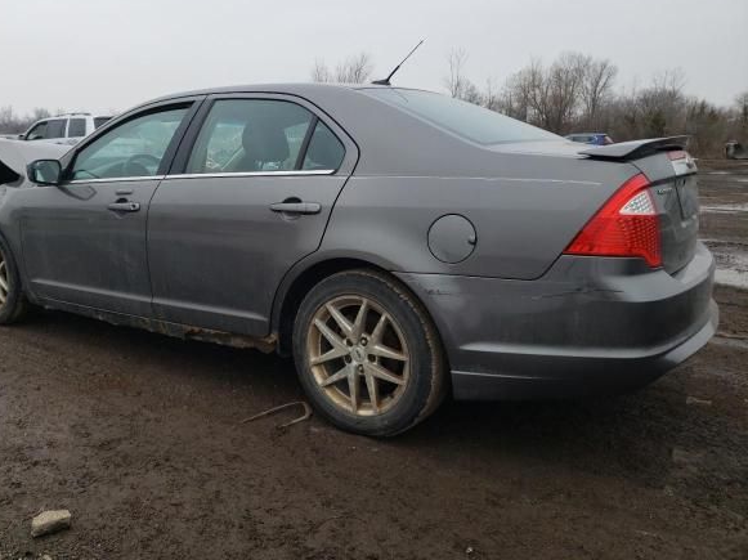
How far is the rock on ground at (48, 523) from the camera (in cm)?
230.7
